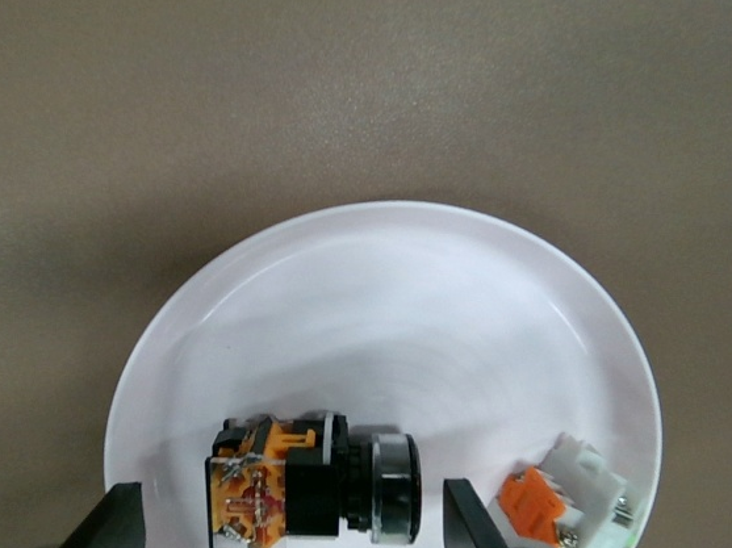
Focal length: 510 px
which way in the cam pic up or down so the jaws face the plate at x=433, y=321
Up
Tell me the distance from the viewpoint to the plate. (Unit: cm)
Roughly 17.2 cm
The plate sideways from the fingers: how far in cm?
4.7 cm to the right
